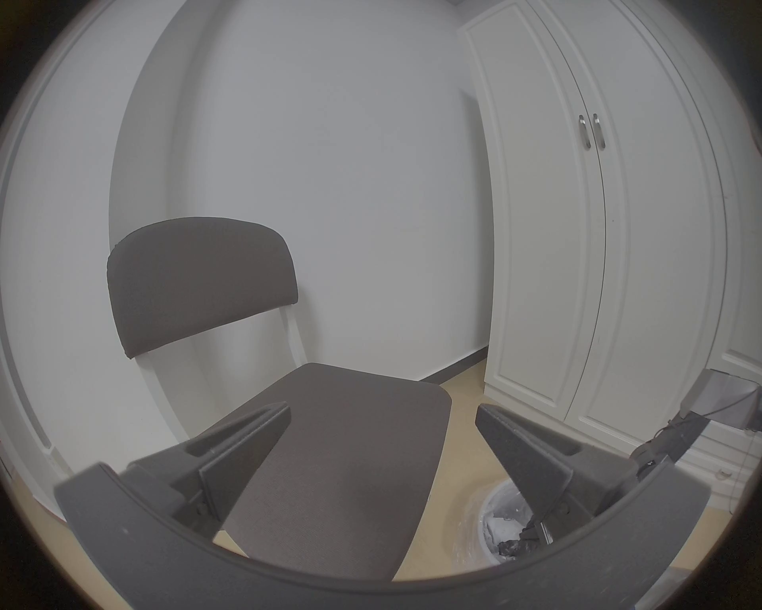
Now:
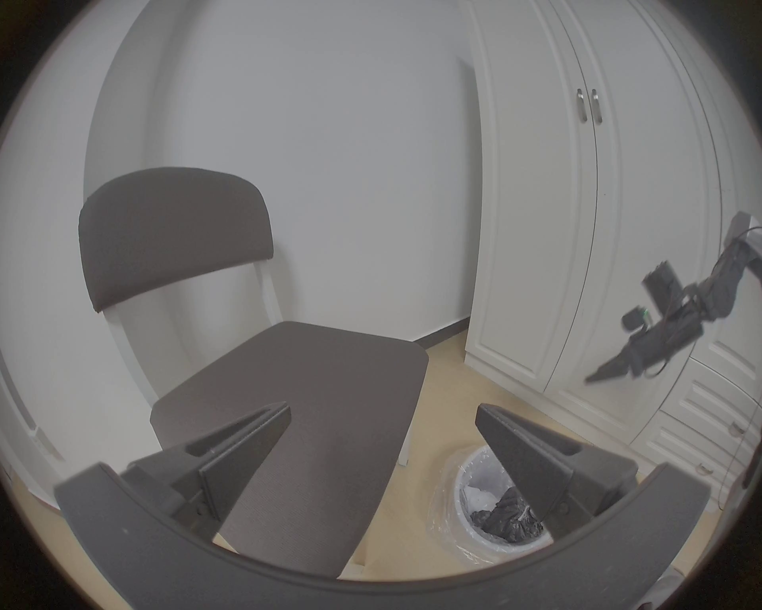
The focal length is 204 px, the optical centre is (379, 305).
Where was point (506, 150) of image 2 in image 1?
[513, 184]
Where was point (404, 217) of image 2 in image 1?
[418, 255]
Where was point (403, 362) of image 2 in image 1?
[427, 406]
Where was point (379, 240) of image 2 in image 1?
[396, 279]
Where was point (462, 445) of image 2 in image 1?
[485, 481]
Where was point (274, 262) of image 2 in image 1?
[298, 305]
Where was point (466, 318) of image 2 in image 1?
[482, 349]
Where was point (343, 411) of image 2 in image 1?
[374, 456]
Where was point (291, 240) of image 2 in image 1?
[312, 283]
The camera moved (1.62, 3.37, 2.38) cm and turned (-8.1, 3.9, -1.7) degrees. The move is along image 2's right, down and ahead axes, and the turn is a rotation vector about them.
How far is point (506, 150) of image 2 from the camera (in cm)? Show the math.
Same point in image 1: (513, 184)
Lens distortion: too large to triangulate
Estimated depth ≈ 51.3 cm
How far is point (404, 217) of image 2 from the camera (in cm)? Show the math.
Same point in image 1: (418, 255)
Lens distortion: small
Without the rotation = (418, 255) rotated by (8.1, -3.9, 1.7) degrees = (407, 225)
Shift in y = 225 − 217 = 8 px, too small to triangulate
Estimated depth ≈ 75.7 cm
